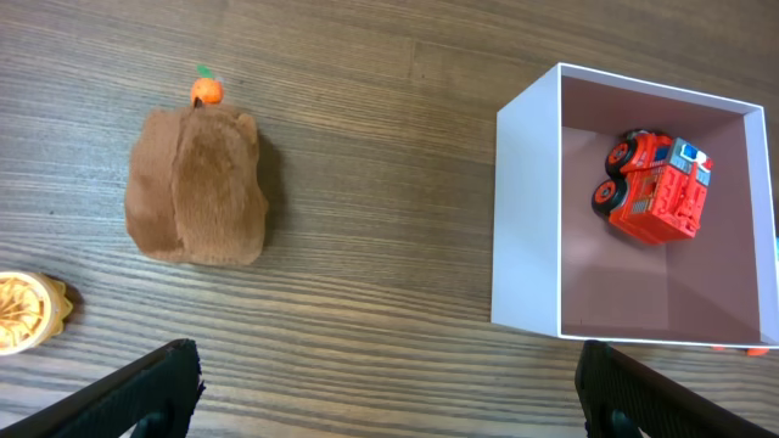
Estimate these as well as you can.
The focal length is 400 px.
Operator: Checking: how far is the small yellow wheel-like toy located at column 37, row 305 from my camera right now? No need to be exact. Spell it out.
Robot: two hundred forty-eight millimetres
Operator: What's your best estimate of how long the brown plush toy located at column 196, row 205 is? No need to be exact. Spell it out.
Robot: one hundred millimetres
